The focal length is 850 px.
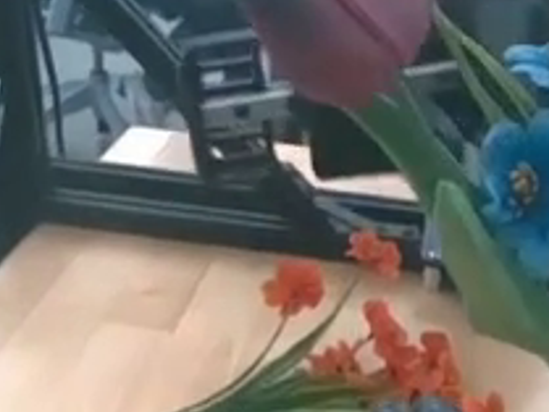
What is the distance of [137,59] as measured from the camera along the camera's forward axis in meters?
0.587

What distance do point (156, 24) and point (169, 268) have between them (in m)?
0.161

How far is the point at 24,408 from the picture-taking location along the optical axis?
1.525 feet

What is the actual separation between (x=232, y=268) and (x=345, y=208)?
98mm

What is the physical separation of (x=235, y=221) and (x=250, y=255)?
0.027m

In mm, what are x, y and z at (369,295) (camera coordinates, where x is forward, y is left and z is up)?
(565, -63, -60)

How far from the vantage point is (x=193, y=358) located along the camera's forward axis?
505 millimetres

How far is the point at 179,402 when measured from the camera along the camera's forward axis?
47.0 centimetres

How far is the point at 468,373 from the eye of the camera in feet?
1.621

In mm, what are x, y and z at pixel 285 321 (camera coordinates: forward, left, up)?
(536, -7, -73)

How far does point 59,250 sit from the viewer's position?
0.611 metres

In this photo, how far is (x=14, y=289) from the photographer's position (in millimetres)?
567

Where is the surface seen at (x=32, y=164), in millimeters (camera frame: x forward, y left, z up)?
(627, 170, 28)

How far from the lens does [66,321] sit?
53.7 cm

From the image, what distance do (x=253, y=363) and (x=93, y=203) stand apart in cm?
20.5

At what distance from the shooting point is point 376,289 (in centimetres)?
57.2
